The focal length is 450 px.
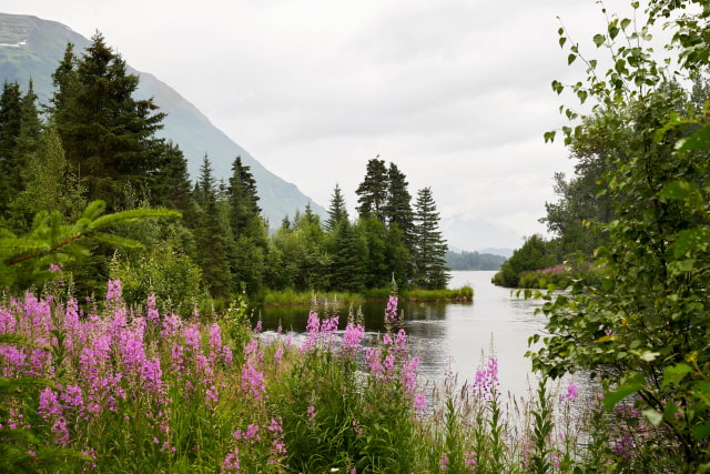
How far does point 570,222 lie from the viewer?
54.9m

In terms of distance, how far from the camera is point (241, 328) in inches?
414

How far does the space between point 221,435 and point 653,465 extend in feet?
13.1

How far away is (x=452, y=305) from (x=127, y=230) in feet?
89.3

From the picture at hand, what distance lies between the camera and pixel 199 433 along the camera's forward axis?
14.2 feet

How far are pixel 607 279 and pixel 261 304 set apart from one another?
36429 millimetres

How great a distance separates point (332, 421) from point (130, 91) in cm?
2527

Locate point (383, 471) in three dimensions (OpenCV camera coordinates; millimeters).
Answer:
(285, 2359, 4508)

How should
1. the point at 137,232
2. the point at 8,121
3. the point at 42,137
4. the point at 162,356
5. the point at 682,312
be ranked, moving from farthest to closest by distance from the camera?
the point at 8,121
the point at 42,137
the point at 137,232
the point at 162,356
the point at 682,312

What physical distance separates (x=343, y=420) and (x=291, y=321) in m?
21.8

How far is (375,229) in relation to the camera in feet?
172

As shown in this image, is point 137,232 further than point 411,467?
Yes

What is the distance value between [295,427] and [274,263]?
127ft

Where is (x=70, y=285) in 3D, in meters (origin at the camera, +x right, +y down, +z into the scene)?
(-3.60, 0.62, 5.66)

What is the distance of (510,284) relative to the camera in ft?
211

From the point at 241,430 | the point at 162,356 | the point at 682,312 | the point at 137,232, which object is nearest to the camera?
the point at 682,312

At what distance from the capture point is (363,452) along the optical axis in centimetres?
459

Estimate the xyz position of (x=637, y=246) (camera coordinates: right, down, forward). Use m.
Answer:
(1.91, 0.07, 3.02)

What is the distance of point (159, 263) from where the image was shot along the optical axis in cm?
1418

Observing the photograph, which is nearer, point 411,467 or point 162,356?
point 411,467

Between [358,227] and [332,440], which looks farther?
[358,227]

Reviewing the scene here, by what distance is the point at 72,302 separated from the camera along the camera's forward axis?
604 centimetres

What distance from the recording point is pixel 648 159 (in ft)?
9.70
